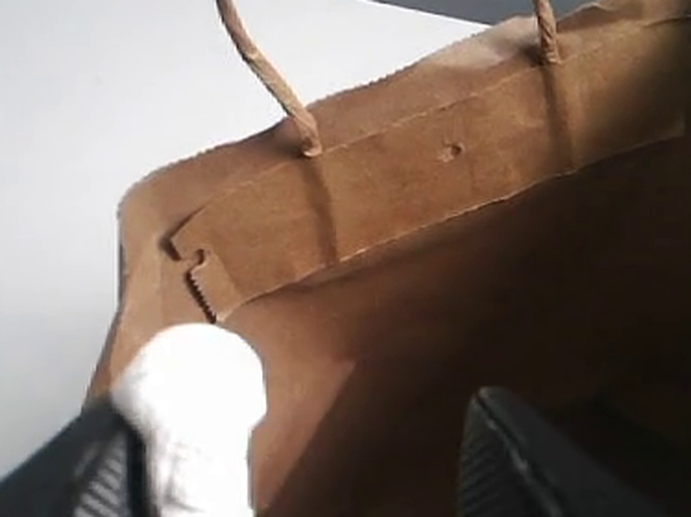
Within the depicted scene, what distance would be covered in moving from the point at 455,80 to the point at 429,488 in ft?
0.75

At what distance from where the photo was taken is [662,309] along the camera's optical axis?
35.1 cm

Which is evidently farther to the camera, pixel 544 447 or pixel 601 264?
pixel 601 264

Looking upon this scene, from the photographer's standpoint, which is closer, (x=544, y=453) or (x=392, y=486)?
(x=544, y=453)

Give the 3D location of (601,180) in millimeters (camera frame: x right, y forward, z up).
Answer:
(79, 288, 24)

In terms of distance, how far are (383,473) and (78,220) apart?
0.28 meters

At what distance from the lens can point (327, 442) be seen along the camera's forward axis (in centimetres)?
34.5

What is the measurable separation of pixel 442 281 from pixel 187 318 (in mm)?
97

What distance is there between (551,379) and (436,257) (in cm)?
12.5

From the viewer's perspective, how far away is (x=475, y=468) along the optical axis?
0.366 feet

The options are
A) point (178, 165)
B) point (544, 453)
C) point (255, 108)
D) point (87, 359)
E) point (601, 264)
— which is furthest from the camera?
point (255, 108)

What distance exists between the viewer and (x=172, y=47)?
64.7 cm

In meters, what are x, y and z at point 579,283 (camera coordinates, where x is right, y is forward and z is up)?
(0.086, 0.342, -0.009)

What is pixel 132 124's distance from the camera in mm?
613

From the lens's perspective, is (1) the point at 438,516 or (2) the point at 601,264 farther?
(1) the point at 438,516

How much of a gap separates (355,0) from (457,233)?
0.39 meters

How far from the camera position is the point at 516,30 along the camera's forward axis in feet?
0.79

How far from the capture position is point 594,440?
40.7 centimetres

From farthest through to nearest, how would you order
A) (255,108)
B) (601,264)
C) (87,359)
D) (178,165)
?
(255,108)
(87,359)
(601,264)
(178,165)

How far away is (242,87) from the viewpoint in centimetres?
60.9

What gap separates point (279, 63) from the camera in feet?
2.02

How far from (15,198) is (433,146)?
42.3cm

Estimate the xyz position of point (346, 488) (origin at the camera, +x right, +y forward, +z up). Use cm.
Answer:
(0.0, 38.3, -9.6)
